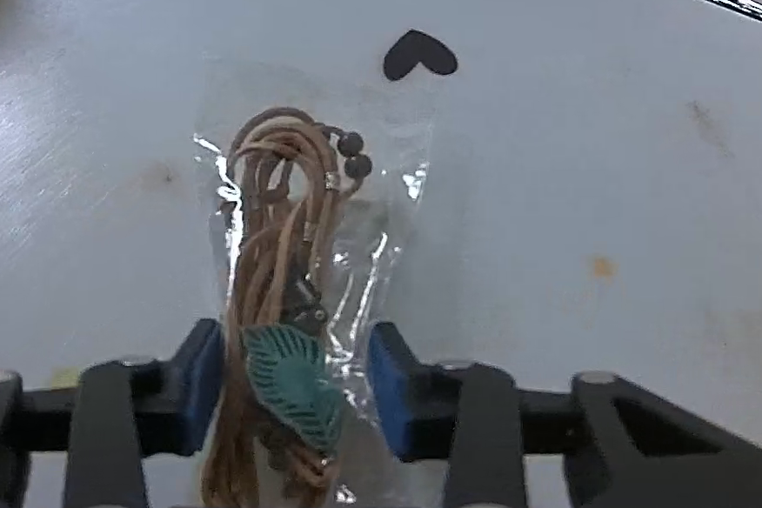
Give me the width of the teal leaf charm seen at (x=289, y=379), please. 1.5 cm
